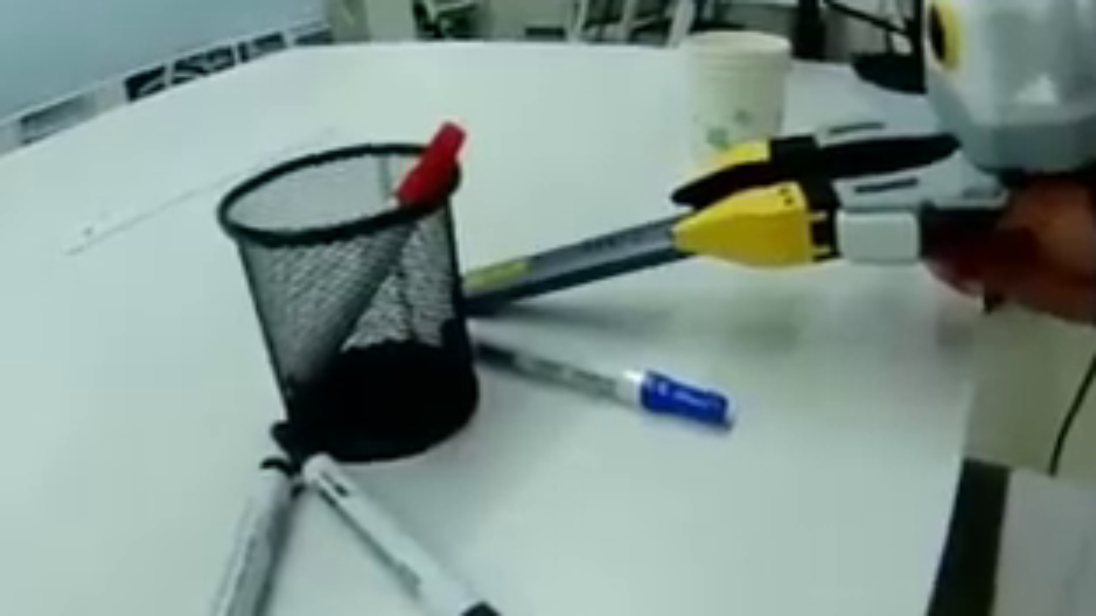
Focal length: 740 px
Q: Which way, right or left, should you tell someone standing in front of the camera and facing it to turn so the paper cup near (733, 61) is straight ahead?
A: Left.
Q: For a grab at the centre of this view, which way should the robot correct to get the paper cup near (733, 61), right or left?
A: Right.
